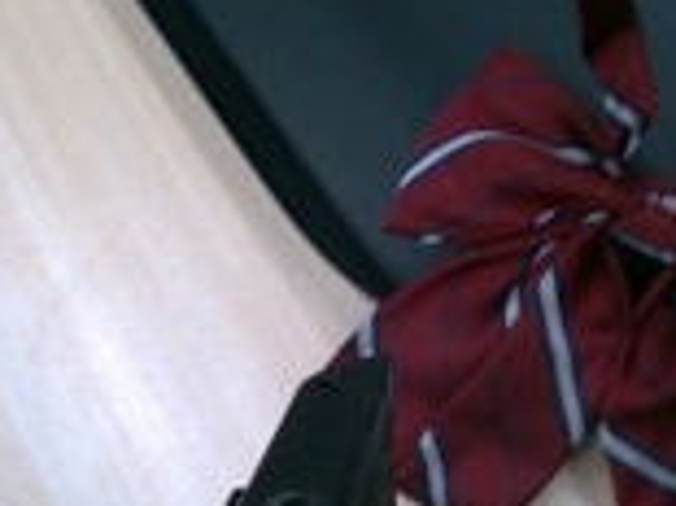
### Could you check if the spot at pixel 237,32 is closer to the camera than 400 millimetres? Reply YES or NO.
YES.

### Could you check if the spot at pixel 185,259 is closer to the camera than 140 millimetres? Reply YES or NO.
NO.

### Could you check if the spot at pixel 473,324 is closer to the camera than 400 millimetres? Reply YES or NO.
YES.

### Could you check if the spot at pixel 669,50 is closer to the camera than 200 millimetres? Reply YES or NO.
NO.

